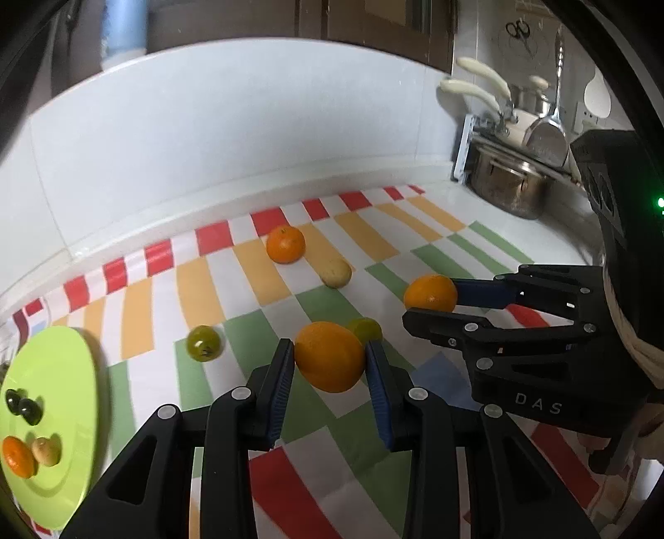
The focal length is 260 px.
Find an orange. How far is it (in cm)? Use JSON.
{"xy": [328, 352], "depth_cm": 10.9}
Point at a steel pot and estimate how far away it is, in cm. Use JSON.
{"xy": [508, 182], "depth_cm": 37.8}
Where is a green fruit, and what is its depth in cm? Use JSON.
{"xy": [203, 341], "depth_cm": 16.5}
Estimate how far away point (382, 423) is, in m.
0.072
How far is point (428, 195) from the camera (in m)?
0.411
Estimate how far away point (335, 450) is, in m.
0.133
